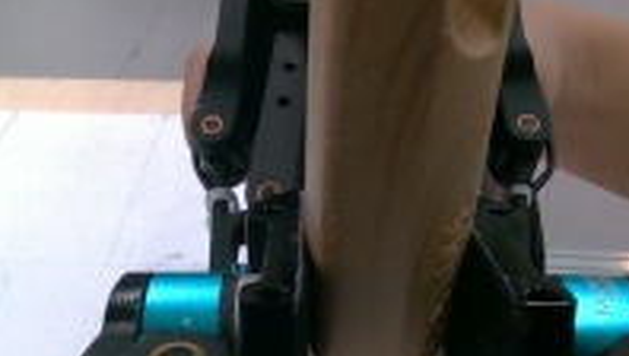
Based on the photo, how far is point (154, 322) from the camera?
0.084 meters

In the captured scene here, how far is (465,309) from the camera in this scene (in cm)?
9.0

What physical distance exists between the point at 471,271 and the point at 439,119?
0.079 feet

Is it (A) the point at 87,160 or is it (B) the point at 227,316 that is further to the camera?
(A) the point at 87,160

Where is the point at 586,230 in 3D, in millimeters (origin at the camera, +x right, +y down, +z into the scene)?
(592, 115, 1501)

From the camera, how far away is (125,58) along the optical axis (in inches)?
85.99

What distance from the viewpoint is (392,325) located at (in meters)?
0.089

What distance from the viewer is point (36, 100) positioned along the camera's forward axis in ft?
2.009

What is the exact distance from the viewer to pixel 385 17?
0.069 meters

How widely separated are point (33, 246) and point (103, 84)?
0.256m

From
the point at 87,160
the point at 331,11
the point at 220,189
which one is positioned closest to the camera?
the point at 331,11

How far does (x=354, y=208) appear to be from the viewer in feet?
0.265

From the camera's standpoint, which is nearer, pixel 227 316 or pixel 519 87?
pixel 227 316

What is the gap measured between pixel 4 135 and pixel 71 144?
5.7 cm

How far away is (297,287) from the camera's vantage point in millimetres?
80

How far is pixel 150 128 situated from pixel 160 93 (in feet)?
0.261

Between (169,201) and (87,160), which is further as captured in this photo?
(87,160)

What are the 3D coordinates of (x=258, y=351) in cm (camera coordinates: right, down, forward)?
(-0.6, 2.0, 7.7)

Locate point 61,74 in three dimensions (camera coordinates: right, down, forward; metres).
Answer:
(-0.754, -0.306, 2.070)

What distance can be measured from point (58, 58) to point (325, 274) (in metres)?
2.265

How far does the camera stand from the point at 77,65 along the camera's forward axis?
212.9 cm

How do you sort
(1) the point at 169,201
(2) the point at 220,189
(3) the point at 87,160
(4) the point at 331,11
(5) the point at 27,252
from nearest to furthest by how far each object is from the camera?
(4) the point at 331,11 → (2) the point at 220,189 → (5) the point at 27,252 → (1) the point at 169,201 → (3) the point at 87,160

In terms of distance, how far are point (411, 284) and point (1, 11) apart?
2758mm
